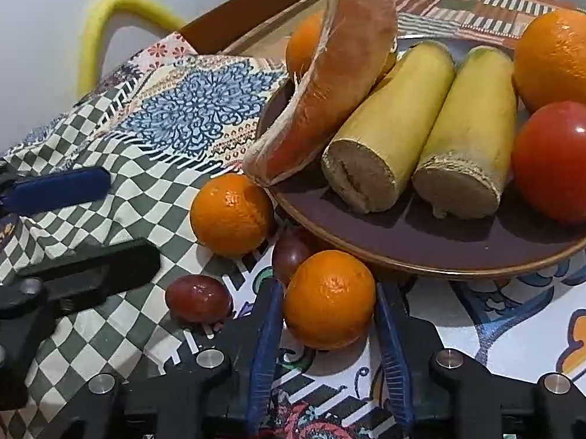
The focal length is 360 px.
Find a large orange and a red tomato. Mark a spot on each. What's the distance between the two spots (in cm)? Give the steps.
Large orange: pixel (330, 294), depth ≈ 10.6 cm
Red tomato: pixel (568, 160), depth ≈ 10.7 cm
Difference across the image ≈ 9.5 cm
Depth difference = 10.7 − 10.6 = 0.1 cm
Distance = √(difference across the image² + depth difference²) = √(9.5² + 0.1²) = 9.5 cm
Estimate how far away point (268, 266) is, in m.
0.155
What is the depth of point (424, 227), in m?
0.143
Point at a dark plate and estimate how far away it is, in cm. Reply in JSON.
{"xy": [516, 241], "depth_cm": 12.5}
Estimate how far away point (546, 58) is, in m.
0.130
